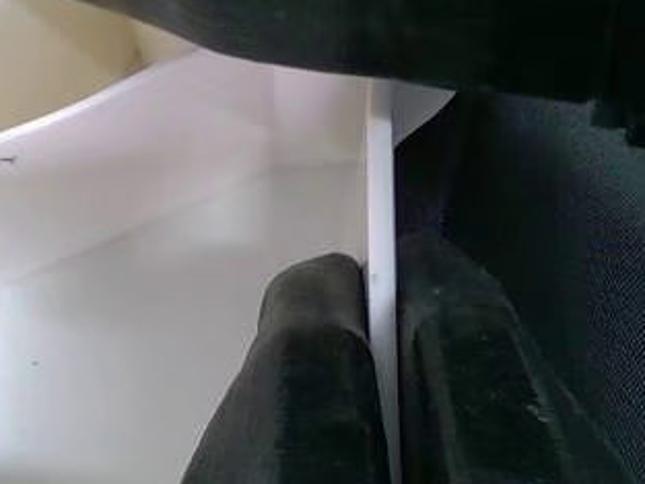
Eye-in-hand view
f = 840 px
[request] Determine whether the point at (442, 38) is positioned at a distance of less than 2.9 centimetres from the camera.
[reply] No
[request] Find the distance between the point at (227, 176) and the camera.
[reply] It's roughly 15.3 centimetres from the lens.
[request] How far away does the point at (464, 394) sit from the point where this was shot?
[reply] 6.3 centimetres, roughly.
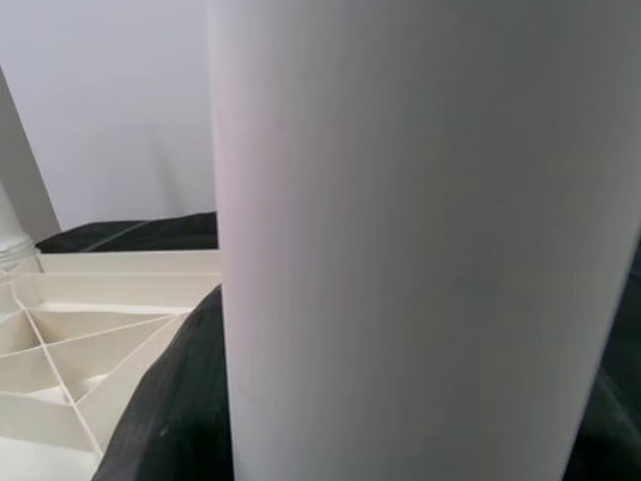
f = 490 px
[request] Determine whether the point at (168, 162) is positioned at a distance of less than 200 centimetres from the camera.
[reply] Yes
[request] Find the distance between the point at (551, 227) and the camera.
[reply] It's roughly 4.8 centimetres from the lens.
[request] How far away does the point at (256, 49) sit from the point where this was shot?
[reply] 4.9 centimetres, roughly.
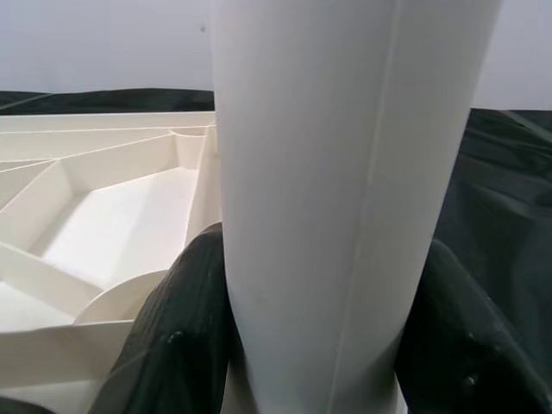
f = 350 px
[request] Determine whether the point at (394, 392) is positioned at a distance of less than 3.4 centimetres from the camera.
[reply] No
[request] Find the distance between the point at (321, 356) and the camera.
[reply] It's roughly 6.0 centimetres from the lens.
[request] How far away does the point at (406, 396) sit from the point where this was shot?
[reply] 6.1 centimetres, roughly.
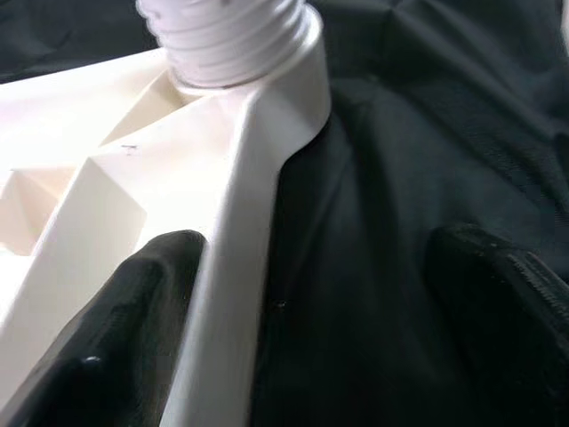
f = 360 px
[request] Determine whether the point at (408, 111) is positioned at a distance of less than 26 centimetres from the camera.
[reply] Yes
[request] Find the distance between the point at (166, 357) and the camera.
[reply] It's roughly 6.9 centimetres from the lens.
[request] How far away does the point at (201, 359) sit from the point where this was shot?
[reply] 7.3 centimetres, roughly.
